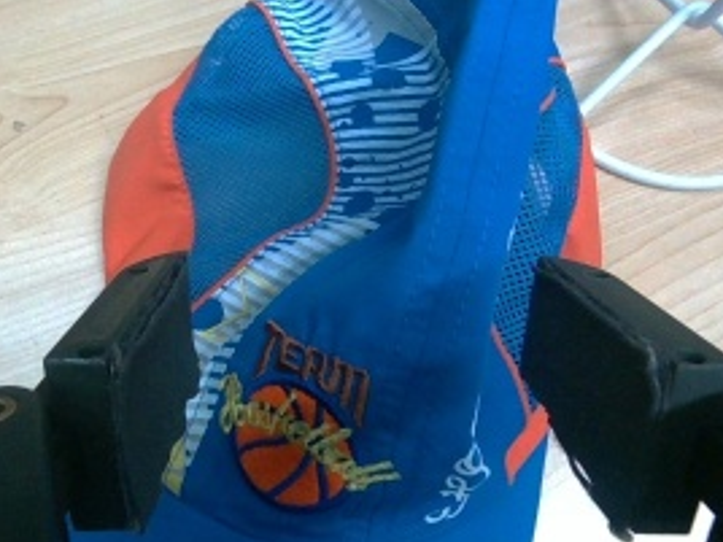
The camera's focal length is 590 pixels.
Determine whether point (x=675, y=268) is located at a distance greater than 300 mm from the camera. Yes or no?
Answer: no
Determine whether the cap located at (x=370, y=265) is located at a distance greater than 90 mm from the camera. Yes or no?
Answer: yes
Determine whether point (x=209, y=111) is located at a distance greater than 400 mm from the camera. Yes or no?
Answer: no
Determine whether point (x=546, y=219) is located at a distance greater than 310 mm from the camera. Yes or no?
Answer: no
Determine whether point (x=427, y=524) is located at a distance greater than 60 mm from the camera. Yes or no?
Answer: yes
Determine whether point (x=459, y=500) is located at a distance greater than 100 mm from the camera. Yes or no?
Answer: yes
